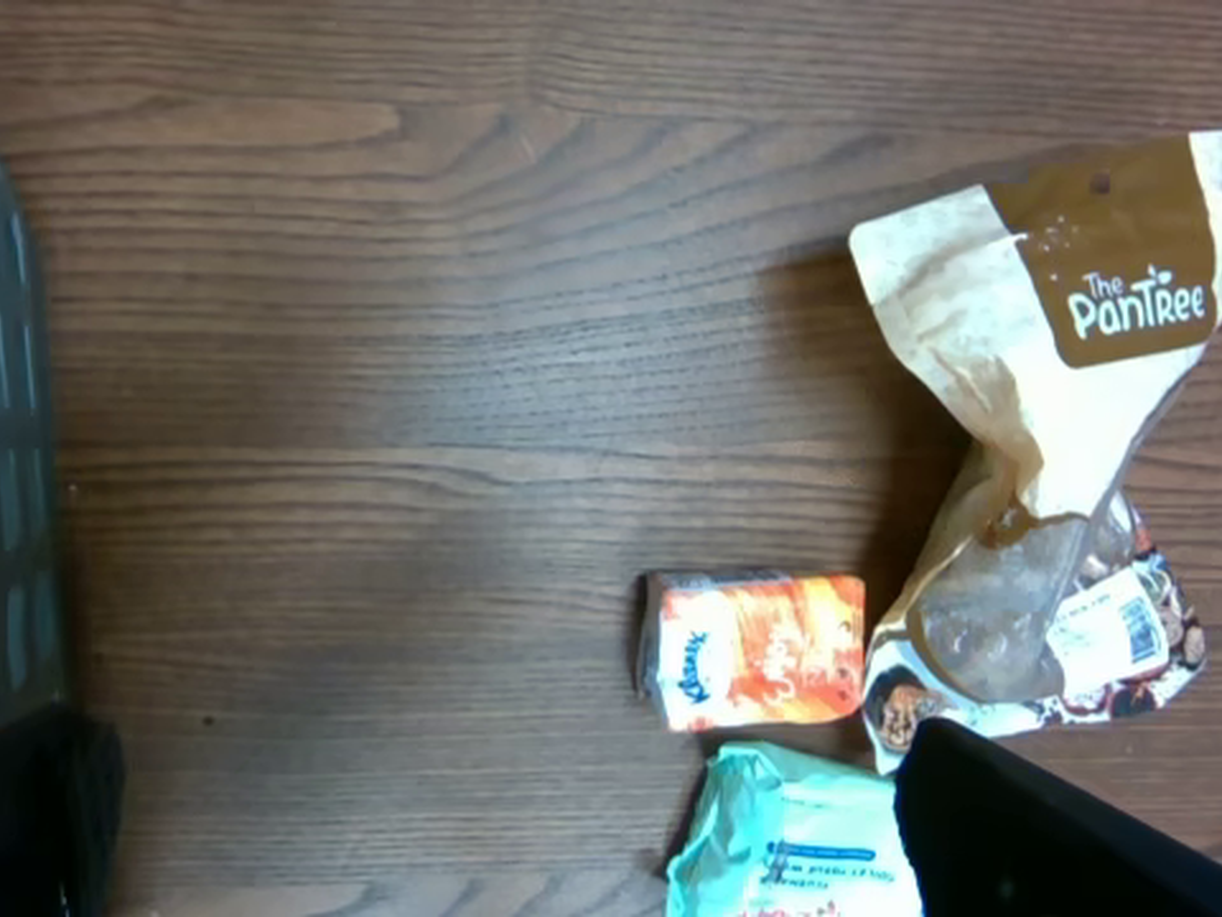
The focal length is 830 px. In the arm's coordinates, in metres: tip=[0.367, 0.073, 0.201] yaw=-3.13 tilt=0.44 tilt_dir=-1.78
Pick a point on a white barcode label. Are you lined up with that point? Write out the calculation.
White barcode label: at (1106, 638)
Going straight down, the gripper lands at: (437, 537)
Offset right in the image: about 0.246 m
Offset up in the image: about -0.034 m
Image right, in the arm's axes = (cos(yaw), sin(yaw)) = (cos(-3.13), sin(-3.13)) = (-1.000, -0.012)
Image up, in the arm's axes = (-sin(yaw), cos(yaw)) = (0.012, -1.000)
Move = offset right * image right + offset up * image up = 0.246 * (-1.000, -0.012) + (-0.034) * (0.012, -1.000) = (-0.246, 0.031) m
Target = tip + move = (0.367, 0.073) + (-0.246, 0.031) = (0.121, 0.104) m
Distance to move = sqrt((-0.246)^2 + 0.031^2) = 0.248 m
Lined up (within 0.02 m)? 0.248 >= 0.02, so no
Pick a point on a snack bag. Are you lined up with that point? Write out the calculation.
Snack bag: at (749, 635)
Going straight down, the gripper lands at: (437, 537)
Offset right in the image: about 0.109 m
Offset up in the image: about -0.031 m
Image right, in the arm's axes = (cos(yaw), sin(yaw)) = (cos(-3.13), sin(-3.13)) = (-1.000, -0.012)
Image up, in the arm's axes = (-sin(yaw), cos(yaw)) = (0.012, -1.000)
Move = offset right * image right + offset up * image up = 0.109 * (-1.000, -0.012) + (-0.031) * (0.012, -1.000) = (-0.109, 0.030) m
Target = tip + move = (0.367, 0.073) + (-0.109, 0.030) = (0.258, 0.103) m
Distance to move = sqrt((-0.109)^2 + 0.030^2) = 0.113 m
Lined up (within 0.02 m)? 0.113 >= 0.02, so no
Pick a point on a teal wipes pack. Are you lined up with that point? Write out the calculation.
Teal wipes pack: at (790, 854)
Going straight down, the gripper lands at: (437, 537)
Offset right in the image: about 0.126 m
Offset up in the image: about -0.110 m
Image right, in the arm's axes = (cos(yaw), sin(yaw)) = (cos(-3.13), sin(-3.13)) = (-1.000, -0.012)
Image up, in the arm's axes = (-sin(yaw), cos(yaw)) = (0.012, -1.000)
Move = offset right * image right + offset up * image up = 0.126 * (-1.000, -0.012) + (-0.110) * (0.012, -1.000) = (-0.127, 0.108) m
Target = tip + move = (0.367, 0.073) + (-0.127, 0.108) = (0.240, 0.181) m
Distance to move = sqrt((-0.127)^2 + 0.108^2) = 0.167 m
Lined up (within 0.02 m)? 0.167 >= 0.02, so no
